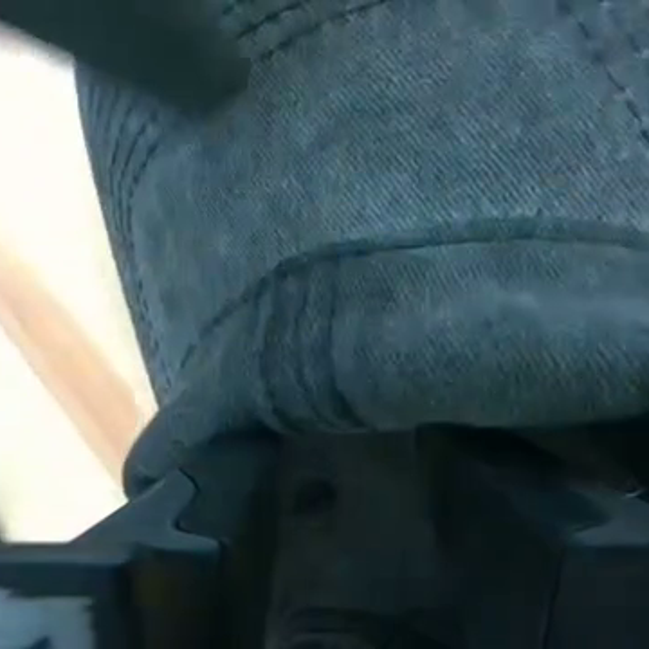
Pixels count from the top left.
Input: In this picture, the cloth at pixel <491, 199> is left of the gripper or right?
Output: Right.
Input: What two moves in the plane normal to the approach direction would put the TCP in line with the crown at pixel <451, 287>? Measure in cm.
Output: 0.9 centimeters to the right, 3.3 centimeters up.
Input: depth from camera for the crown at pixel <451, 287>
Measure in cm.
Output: 7.7 centimeters.
